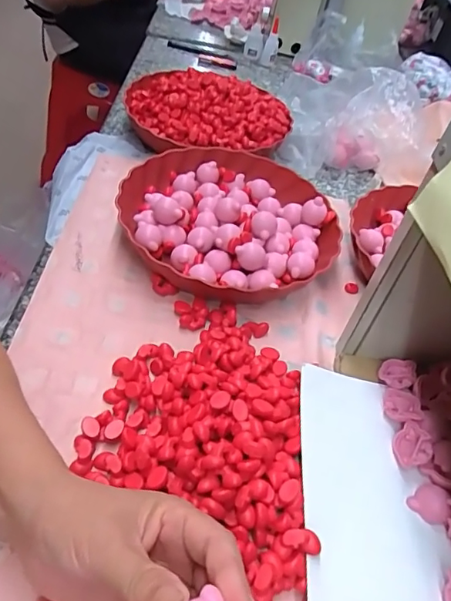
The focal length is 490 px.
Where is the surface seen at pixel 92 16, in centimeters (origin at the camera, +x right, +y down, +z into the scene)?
(-34.5, -73.5, 121.0)

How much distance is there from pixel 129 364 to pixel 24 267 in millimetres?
980

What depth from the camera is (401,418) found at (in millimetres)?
409

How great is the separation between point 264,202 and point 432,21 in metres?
0.909

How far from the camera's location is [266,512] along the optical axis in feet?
1.112

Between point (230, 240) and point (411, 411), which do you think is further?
point (230, 240)

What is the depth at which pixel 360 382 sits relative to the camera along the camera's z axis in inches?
17.18

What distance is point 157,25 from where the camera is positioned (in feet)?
3.463

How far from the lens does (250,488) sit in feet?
1.130

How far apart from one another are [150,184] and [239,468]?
1.133 ft

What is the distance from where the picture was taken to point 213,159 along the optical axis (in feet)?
1.989

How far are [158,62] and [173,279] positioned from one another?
63.5cm

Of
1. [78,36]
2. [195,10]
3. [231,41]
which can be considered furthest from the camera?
[78,36]

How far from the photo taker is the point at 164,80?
693 millimetres

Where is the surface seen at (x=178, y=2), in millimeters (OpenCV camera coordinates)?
(-116, -731, 1149)

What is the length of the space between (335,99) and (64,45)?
3.195ft

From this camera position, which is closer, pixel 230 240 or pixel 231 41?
pixel 230 240

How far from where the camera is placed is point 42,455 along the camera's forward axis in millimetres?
296

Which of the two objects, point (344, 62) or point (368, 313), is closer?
point (368, 313)

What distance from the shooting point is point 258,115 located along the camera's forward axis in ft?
2.196

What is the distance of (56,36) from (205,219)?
1.106 meters

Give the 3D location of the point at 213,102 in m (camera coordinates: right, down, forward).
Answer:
(-0.017, -0.279, 0.666)

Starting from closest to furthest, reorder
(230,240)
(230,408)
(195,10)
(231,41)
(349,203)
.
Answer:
(230,408) → (230,240) → (349,203) → (231,41) → (195,10)
